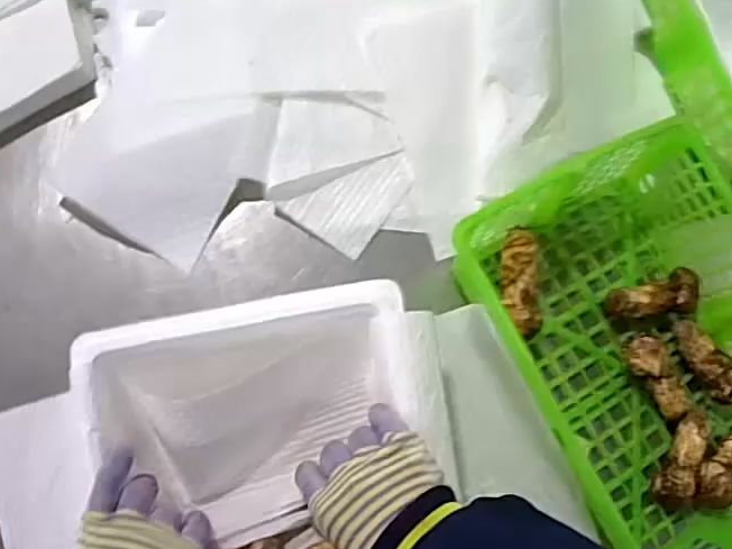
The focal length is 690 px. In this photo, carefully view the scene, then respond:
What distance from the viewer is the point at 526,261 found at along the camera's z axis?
52.2 cm

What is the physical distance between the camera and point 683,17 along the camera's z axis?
525mm

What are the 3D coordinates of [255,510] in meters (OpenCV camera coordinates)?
(-0.083, 0.163, 0.471)

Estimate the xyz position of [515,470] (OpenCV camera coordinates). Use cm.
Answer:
(11.8, 15.6, 52.4)

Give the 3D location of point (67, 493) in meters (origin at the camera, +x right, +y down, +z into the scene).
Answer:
(-0.246, 0.156, 0.495)

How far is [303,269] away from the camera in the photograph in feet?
1.81

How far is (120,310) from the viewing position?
538 millimetres

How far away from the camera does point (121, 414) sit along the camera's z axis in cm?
45.7

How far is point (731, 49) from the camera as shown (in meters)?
0.49

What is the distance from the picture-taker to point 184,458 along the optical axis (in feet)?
1.51

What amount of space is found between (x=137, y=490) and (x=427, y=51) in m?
0.40

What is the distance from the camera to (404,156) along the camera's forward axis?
0.56 meters

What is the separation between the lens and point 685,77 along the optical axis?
559mm
